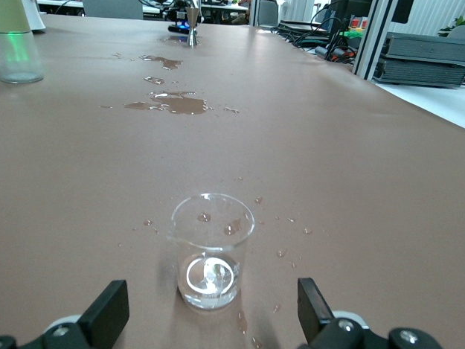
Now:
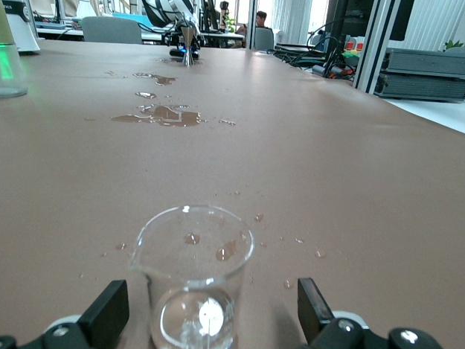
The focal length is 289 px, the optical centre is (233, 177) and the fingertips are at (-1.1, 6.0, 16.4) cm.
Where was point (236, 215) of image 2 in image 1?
[240, 200]
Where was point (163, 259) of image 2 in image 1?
[187, 233]
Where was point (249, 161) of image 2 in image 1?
[251, 150]
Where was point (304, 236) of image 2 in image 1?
[295, 216]
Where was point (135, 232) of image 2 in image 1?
[159, 212]
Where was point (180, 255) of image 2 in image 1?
[196, 230]
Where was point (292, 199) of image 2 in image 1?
[287, 184]
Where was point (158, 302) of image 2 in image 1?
[184, 262]
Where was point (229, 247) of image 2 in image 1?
[235, 224]
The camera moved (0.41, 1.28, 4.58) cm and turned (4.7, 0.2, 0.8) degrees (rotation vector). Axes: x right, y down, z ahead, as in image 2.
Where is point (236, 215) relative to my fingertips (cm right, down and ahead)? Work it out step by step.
Same point in image 1: (240, 200)
Lens distortion: small
Corrected for the turn = (240, 200) rotated by (-4.7, -0.2, -0.8) degrees = (240, 224)
Parallax in y = 224 - 215 = 9 px, too small to triangulate
Estimated depth ≈ 24.4 cm
Right of the camera = (x - centre x) · depth / focal length = (236 - 233) · 24.4 / 289 = 0.3 cm
Down from the camera = (y - centre y) · depth / focal length = (215 - 177) · 24.4 / 289 = 3.2 cm
From the fingertips = (right, down, depth) - fingertips = (0.3, 3.2, 24.4) - (-1.1, 6.0, 16.4) = (1.4, -2.8, 8.0) cm
If I closed now, would that point be between the fingertips? no
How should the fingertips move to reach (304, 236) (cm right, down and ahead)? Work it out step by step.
Same point in image 1: (295, 216)
Lens distortion: small
Corrected for the turn = (295, 216) rotated by (-4.7, -0.2, -0.8) degrees = (296, 240)
Parallax in x = 296 - 304 = -8 px, too small to triangulate
Estimated depth ≈ 22.5 cm
Right of the camera = (x - centre x) · depth / focal length = (304 - 233) · 22.5 / 289 = 5.5 cm
Down from the camera = (y - centre y) · depth / focal length = (236 - 177) · 22.5 / 289 = 4.6 cm
From the fingertips = (right, down, depth) - fingertips = (5.5, 4.6, 22.5) - (-1.1, 6.0, 16.4) = (6.6, -1.4, 6.1) cm
If I closed now, would that point be between the fingertips? no
